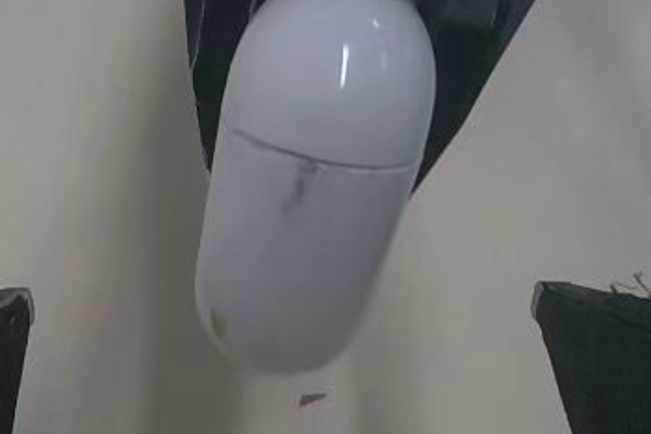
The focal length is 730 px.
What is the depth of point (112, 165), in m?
0.223
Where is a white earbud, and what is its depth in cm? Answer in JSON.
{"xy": [331, 84], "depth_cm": 7.5}
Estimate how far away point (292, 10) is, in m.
0.081
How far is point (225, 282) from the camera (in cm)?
8.1
